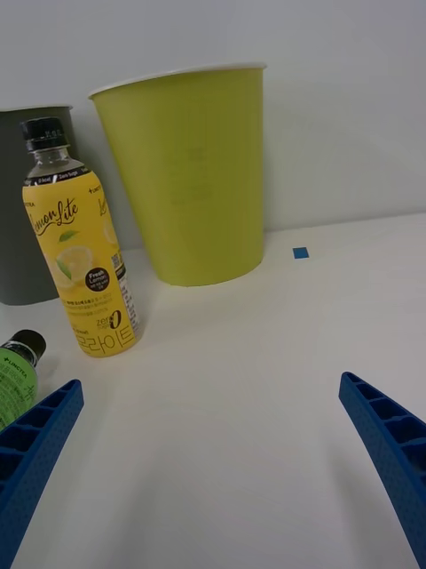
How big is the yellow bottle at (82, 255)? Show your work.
Actual size ≈ 20.4 cm
Opposite edges: (37, 119), (115, 353)
Apparent size = √((115 - 37)² + (353 - 119)²) = 247 px
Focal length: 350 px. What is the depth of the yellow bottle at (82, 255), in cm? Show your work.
Depth = focal length × actual size / apparent size = 350 × 20.4 / 247 = 28.9 cm
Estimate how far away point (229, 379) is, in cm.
28.0
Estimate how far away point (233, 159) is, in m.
0.37
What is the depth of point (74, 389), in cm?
14.2
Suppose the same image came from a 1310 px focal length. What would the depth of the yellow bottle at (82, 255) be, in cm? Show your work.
Depth = focal length × actual size / apparent size = 1310 × 20.4 / 247 = 108.2 cm
